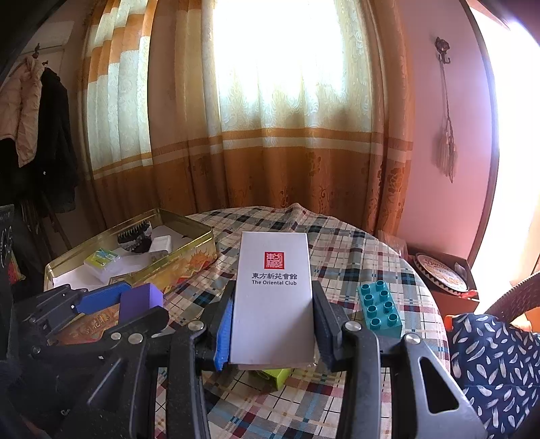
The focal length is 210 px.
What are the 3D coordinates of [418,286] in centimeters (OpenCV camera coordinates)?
(18.7, 6.9, 21.1)

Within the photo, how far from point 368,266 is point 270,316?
217 mm

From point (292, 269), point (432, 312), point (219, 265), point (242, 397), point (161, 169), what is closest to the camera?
point (292, 269)

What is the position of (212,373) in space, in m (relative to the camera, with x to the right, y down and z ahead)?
(-0.055, 0.129, 0.153)

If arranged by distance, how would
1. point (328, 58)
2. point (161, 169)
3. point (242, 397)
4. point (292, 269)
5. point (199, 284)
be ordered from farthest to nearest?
1. point (161, 169)
2. point (328, 58)
3. point (199, 284)
4. point (242, 397)
5. point (292, 269)

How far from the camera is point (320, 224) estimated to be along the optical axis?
0.39 meters

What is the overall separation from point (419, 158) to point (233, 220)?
26.51 inches

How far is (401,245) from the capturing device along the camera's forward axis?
577 millimetres

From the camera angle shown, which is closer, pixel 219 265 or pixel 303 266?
pixel 303 266

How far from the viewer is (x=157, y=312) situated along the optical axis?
0.12 meters

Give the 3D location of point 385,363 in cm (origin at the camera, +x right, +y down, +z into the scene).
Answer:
(4.5, 5.3, 6.2)

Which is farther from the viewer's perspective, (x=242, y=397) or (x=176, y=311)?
(x=176, y=311)

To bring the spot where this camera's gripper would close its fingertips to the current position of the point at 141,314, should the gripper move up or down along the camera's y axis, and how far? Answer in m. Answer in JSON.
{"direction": "down", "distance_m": 0.018}

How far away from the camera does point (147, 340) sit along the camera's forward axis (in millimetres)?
66

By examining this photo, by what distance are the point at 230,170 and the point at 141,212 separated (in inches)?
26.15

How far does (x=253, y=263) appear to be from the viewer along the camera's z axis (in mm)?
112

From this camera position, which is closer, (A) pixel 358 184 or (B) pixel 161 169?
(A) pixel 358 184

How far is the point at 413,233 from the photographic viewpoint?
69.6 centimetres

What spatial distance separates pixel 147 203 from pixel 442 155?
1350mm

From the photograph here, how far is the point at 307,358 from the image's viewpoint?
0.273ft

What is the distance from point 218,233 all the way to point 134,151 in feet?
2.86

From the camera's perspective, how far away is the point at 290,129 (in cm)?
62.9

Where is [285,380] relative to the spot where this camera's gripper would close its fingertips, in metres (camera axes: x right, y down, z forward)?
(0.009, 0.088, 0.014)

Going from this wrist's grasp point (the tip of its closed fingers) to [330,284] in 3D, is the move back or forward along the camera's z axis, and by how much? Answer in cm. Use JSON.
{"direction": "forward", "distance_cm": 12.5}

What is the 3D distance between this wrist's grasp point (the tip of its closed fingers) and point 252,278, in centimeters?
2.8

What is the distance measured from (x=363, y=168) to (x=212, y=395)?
0.64 meters

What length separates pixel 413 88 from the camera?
394mm
